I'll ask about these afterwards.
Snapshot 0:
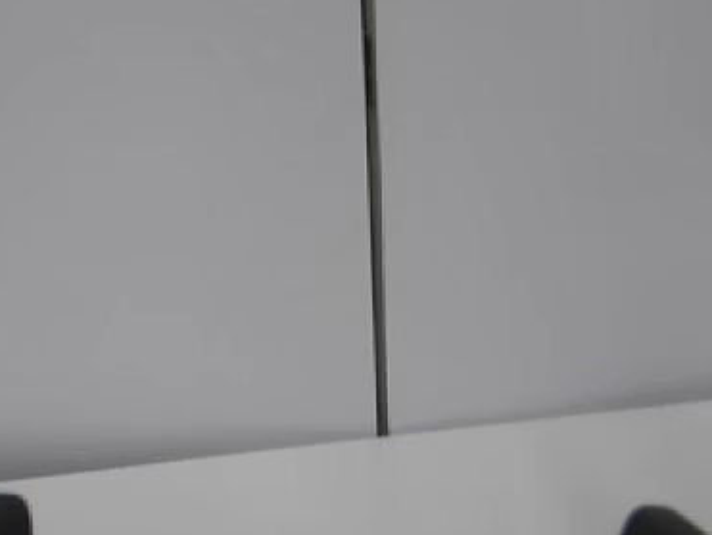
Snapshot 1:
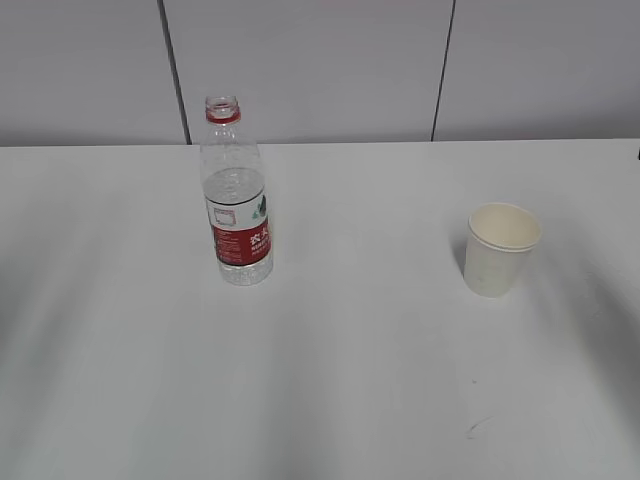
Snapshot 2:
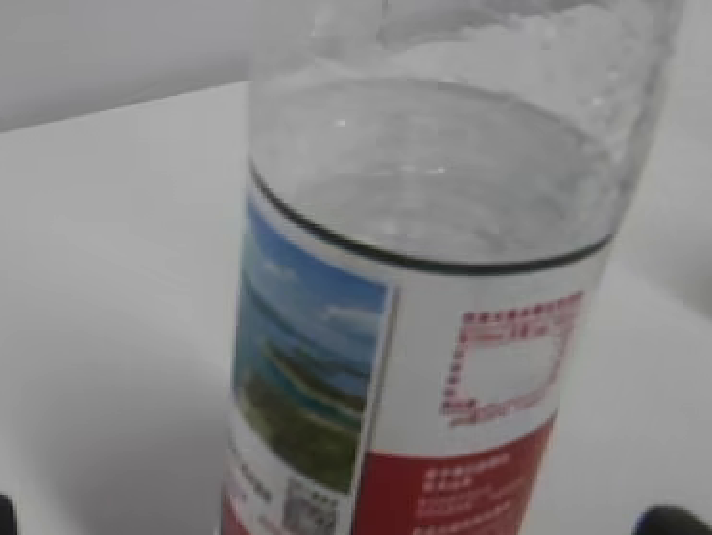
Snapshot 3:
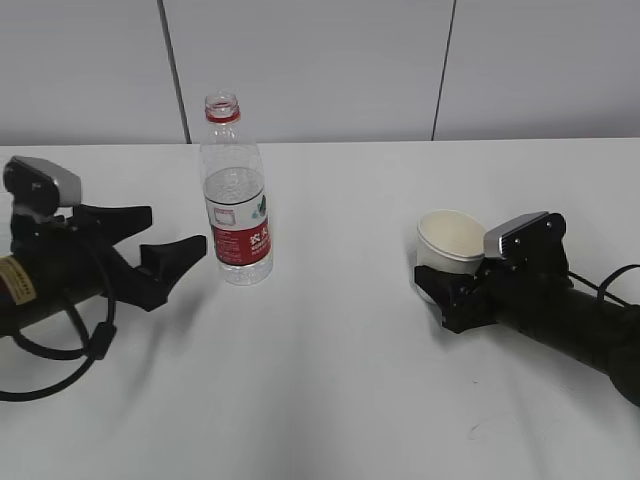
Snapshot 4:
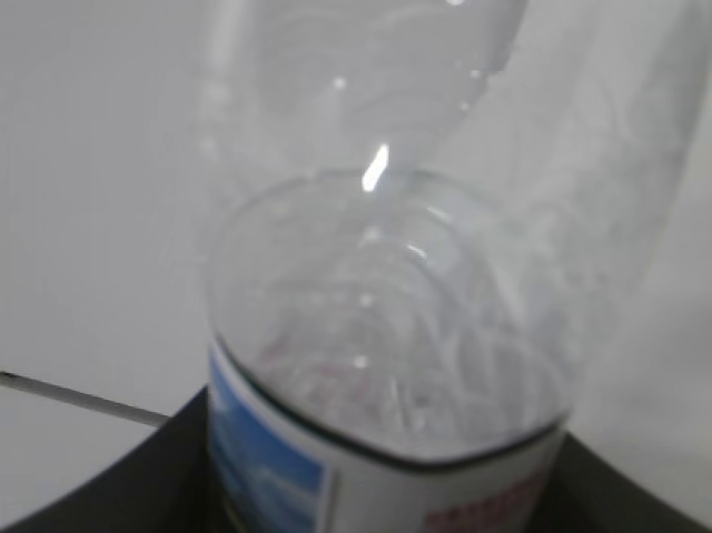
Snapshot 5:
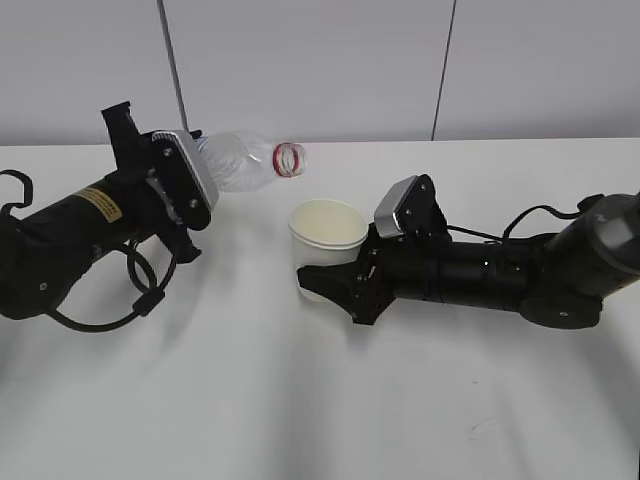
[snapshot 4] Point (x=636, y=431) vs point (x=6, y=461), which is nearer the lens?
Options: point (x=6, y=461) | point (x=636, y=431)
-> point (x=636, y=431)
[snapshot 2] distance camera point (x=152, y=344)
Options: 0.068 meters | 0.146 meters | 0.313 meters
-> 0.313 meters
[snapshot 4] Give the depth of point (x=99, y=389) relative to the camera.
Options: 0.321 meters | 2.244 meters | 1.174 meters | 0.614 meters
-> 0.321 meters
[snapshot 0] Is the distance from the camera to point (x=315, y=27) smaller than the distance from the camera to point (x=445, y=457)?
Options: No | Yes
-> Yes
